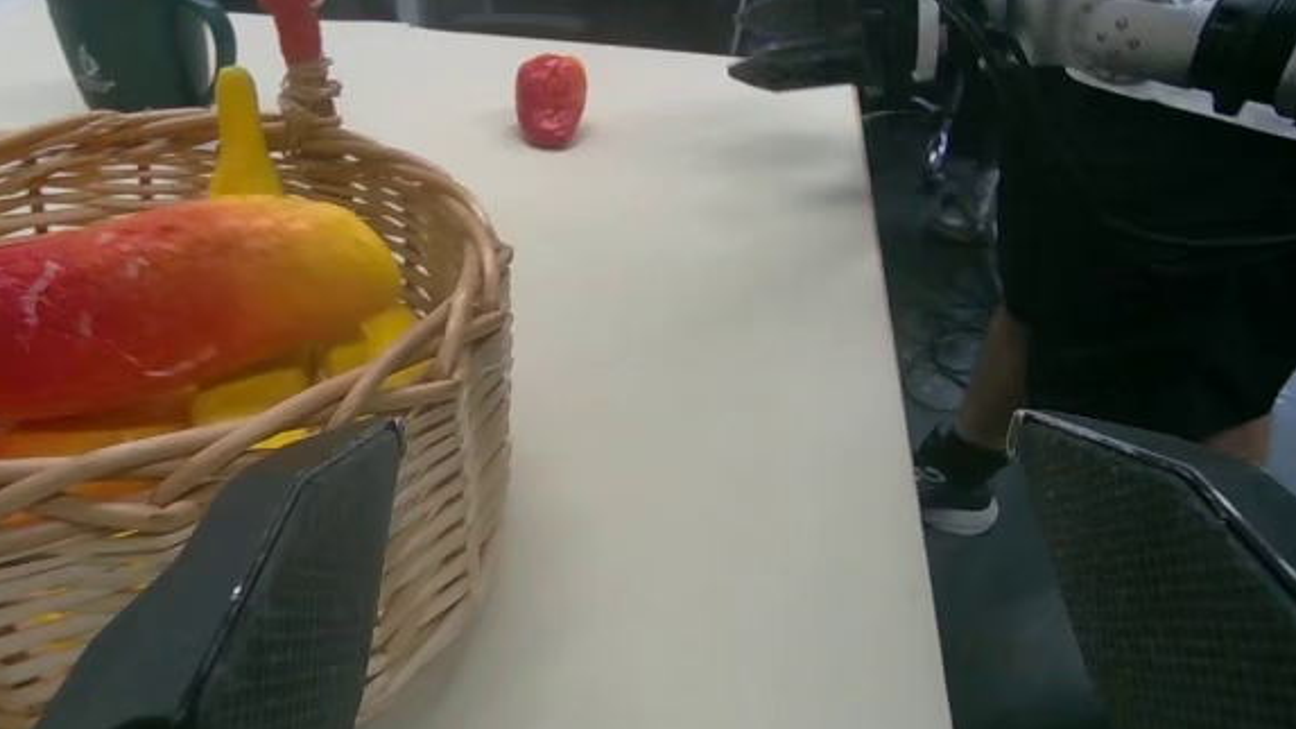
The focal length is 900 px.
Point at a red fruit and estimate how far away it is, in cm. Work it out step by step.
Location: (550, 80)
Endpoints: (551, 55), (551, 148)
Size in the image = 148 - 55 = 93 px
True size ≈ 5.7 cm
Distance = focal length × true size / size in the image = 900 × 5.7 / 93 = 55.2 cm
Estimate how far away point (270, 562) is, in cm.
6.6
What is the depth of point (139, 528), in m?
0.15
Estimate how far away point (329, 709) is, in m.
0.08
